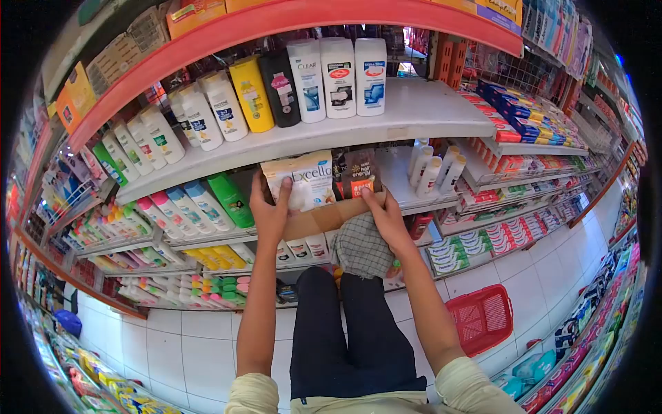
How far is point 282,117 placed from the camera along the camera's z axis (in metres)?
0.319

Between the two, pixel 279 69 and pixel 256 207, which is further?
pixel 256 207

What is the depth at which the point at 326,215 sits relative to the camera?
0.385m

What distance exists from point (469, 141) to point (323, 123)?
54.0cm

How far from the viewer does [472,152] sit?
21.65 inches

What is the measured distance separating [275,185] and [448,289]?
3.499ft

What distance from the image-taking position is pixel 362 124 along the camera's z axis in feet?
1.061

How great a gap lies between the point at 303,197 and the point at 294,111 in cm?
15.1

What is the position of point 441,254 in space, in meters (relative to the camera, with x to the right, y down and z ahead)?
(0.550, 0.207, 0.930)

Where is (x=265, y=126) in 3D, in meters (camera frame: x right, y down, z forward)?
(-0.109, -0.143, 0.322)

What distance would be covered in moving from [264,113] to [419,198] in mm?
423

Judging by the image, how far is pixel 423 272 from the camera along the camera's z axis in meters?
0.338

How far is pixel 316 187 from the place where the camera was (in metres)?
0.368

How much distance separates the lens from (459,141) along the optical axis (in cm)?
58.7

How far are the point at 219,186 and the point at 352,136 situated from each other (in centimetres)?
28.9

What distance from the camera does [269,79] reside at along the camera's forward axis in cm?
25.7

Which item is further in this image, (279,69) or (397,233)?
(397,233)

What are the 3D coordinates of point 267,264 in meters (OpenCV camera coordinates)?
(-0.106, 0.088, 0.340)

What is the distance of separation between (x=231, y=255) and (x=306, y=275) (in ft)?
0.882

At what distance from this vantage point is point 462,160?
0.441 m
